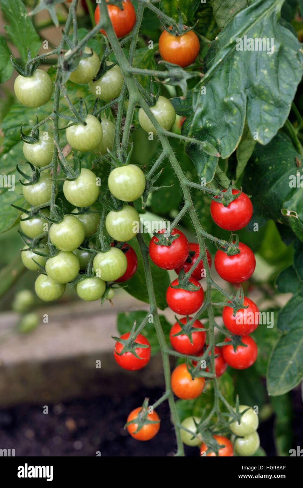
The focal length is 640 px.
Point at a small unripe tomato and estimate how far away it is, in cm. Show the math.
Pixel: (82, 189)
Edges: (71, 203), (94, 172)
Apparent size = sqrt((94 - 71)^2 + (203 - 172)^2) = 39 px
Real size: about 2.4 cm
Distance = focal length * real size / apparent size = 640 * 2.4 / 39 = 39.4 cm
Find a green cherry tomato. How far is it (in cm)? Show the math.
Pixel: (159, 114)
Edges: (141, 126), (173, 107)
Apparent size = sqrt((173 - 141)^2 + (126 - 107)^2) = 37 px
Real size: about 2.4 cm
Distance = focal length * real size / apparent size = 640 * 2.4 / 37 = 41.5 cm
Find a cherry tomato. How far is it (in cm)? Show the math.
Pixel: (235, 264)
Edges: (215, 269), (255, 260)
Apparent size = sqrt((255 - 215)^2 + (269 - 260)^2) = 41 px
Real size: about 2.8 cm
Distance = focal length * real size / apparent size = 640 * 2.8 / 41 = 43.7 cm
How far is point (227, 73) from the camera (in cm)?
42.8
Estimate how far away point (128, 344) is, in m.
0.448
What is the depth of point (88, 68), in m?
0.400
